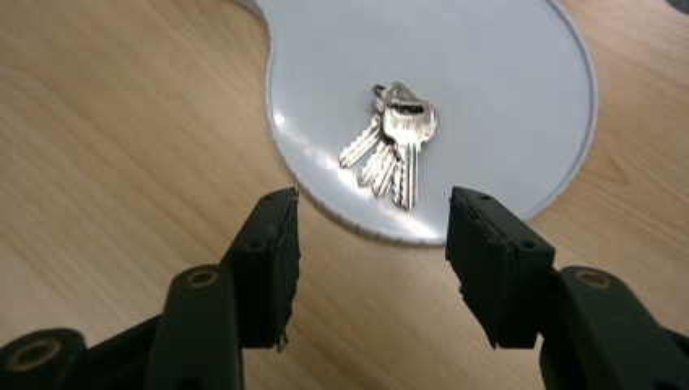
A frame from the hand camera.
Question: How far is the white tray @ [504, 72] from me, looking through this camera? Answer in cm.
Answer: roughly 18.3 centimeters

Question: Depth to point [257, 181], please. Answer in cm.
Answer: roughly 18.7 centimeters

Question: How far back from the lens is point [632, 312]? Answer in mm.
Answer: roughly 58 millimeters

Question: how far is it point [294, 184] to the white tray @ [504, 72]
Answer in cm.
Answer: roughly 12.4 centimeters

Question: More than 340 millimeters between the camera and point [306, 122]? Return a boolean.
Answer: false

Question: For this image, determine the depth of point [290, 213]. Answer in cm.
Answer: roughly 9.0 centimeters

